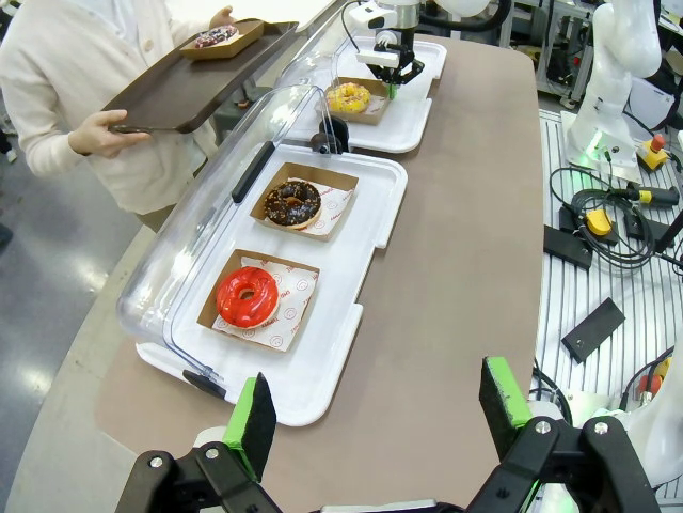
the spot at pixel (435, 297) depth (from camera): 0.542 m
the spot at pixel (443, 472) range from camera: 0.414 m
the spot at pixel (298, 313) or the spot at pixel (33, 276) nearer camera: the spot at pixel (298, 313)
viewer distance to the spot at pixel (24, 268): 1.724 m
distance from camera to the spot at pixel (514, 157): 0.678 m
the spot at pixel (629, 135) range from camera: 0.773 m
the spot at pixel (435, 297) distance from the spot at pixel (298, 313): 0.196 m
